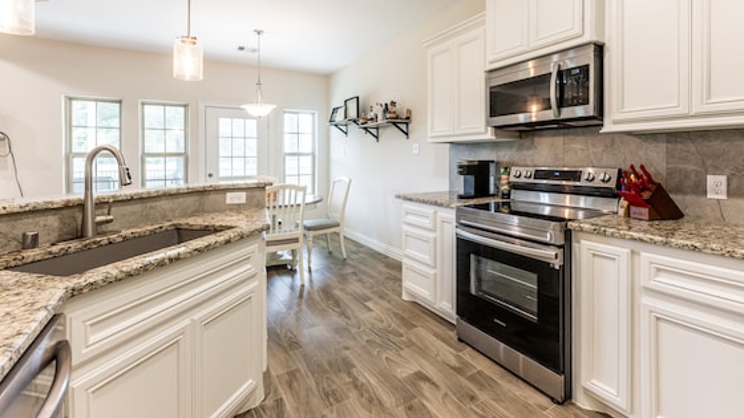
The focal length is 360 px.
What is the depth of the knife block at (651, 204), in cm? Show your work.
Edges: (620, 214), (682, 212)
Actual size ≈ 30.8 cm
Apparent size = sqrt((682 - 620)^2 + (214 - 212)^2) = 62 px
Depth = focal length * actual size / apparent size = 360 * 30.8 / 62 = 178.8 cm
